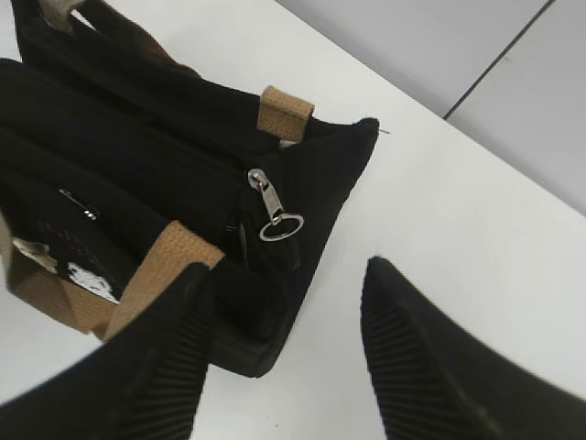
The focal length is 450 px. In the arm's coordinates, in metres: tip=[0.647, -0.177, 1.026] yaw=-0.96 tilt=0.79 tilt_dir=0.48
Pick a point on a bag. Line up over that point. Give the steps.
Bag: pixel (143, 170)
Spot straight below the gripper: (260, 328)
Offset right in the picture ≈ -0.055 m
Offset up in the picture ≈ 0.066 m
Picture right, in the arm's axes = (cos(yaw), sin(yaw)) = (cos(-0.96), sin(-0.96)) = (0.574, -0.819)
Picture up, in the arm's axes = (-sin(yaw), cos(yaw)) = (0.819, 0.574)
Move = offset right * picture right + offset up * picture up = -0.055 * (0.574, -0.819) + 0.066 * (0.819, 0.574) = (0.022, 0.083) m
Goal = tip + move = (0.647, -0.177) + (0.022, 0.083) = (0.669, -0.094) m
Distance to move = sqrt(0.022^2 + 0.083^2) = 0.086 m
Lined up before moving (within 0.02 m)? 0.086 >= 0.02, so no
